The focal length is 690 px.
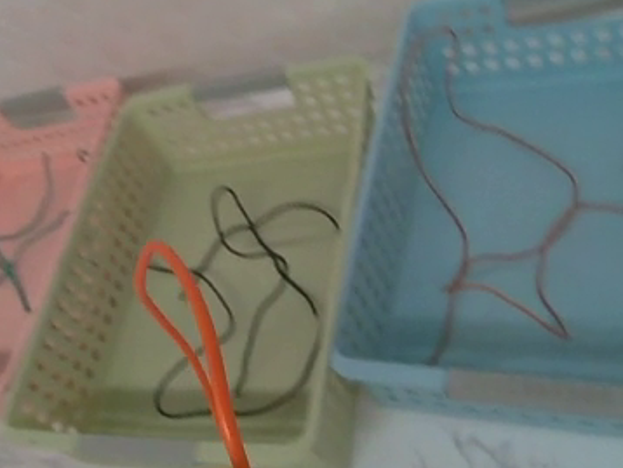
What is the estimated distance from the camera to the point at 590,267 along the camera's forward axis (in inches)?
17.03

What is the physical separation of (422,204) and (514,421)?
0.561ft

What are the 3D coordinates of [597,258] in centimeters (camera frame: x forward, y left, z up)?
(43.5, -17.3, -1.5)

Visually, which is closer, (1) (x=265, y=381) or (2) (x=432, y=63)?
(1) (x=265, y=381)

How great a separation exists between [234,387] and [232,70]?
0.335 meters

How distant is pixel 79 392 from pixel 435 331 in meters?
0.248

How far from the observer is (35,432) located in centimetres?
39.2

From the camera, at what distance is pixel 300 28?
0.622m

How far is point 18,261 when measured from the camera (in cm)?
60.5

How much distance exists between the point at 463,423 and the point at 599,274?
0.122 metres

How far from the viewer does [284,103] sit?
0.534 metres

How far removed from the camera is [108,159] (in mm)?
527

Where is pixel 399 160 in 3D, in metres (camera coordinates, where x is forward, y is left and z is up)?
(0.472, -0.058, 0.049)

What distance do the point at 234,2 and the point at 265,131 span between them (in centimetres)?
13.1

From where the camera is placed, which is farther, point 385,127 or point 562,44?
point 562,44

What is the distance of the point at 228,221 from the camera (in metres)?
0.550

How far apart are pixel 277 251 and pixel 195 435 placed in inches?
5.83

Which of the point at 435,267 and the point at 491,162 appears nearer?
the point at 435,267

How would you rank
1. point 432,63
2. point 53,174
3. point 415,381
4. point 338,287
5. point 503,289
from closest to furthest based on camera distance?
point 415,381 < point 338,287 < point 503,289 < point 432,63 < point 53,174

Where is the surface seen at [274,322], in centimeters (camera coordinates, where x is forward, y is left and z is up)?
(48.0, 2.7, -6.2)

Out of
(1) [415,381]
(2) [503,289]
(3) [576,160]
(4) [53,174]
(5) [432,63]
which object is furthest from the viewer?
(4) [53,174]

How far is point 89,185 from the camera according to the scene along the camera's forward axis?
507 millimetres

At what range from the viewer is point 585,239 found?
0.444 m
